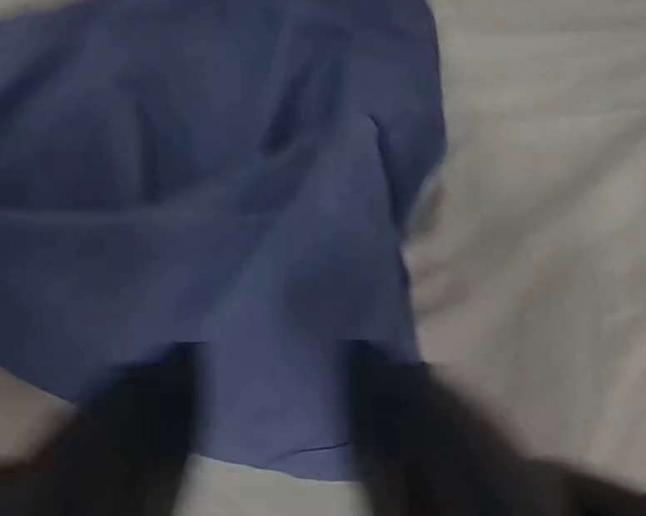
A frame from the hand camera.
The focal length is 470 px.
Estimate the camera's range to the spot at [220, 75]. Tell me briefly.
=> The spot at [220, 75] appears at a camera distance of 0.286 meters.
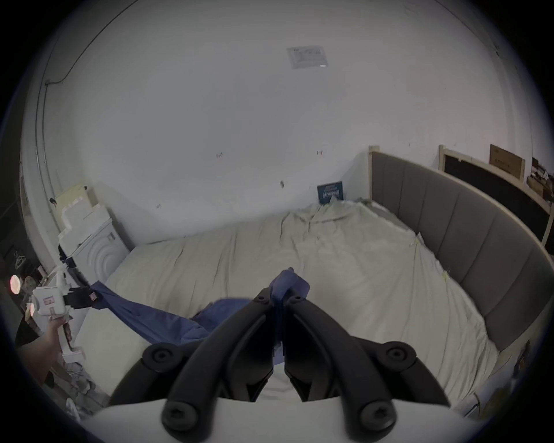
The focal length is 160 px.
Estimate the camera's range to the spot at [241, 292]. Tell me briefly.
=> The spot at [241, 292] appears at a camera distance of 0.558 meters.
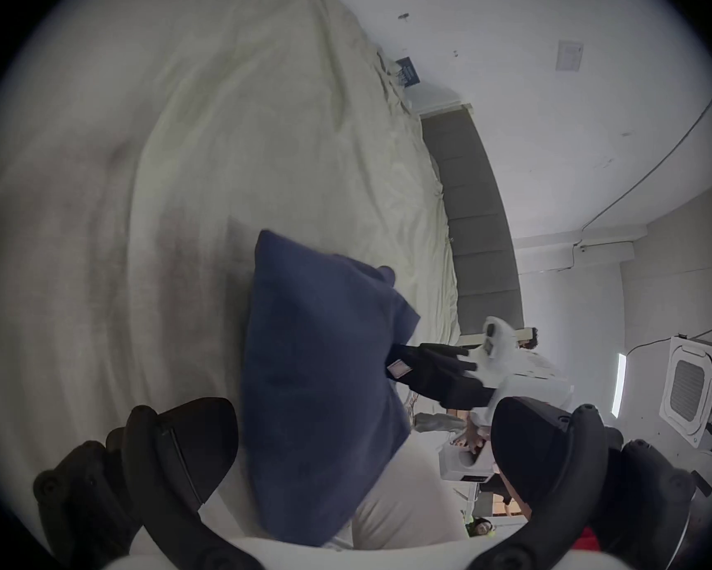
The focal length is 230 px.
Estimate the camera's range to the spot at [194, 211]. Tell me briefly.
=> The spot at [194, 211] appears at a camera distance of 0.088 meters.
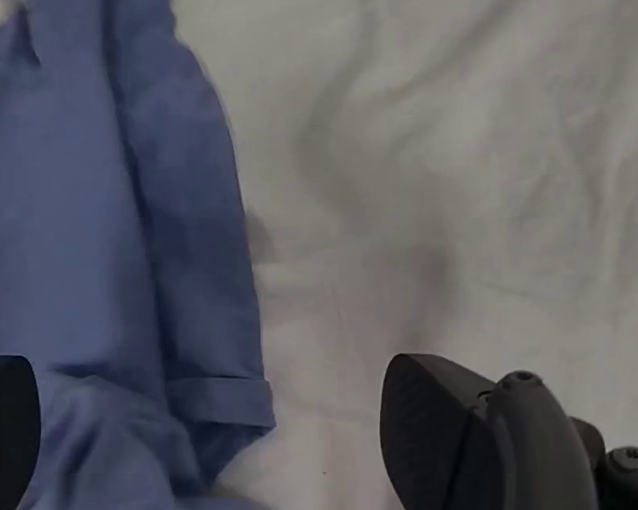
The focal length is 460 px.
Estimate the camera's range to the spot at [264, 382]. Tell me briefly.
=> The spot at [264, 382] appears at a camera distance of 0.178 meters.
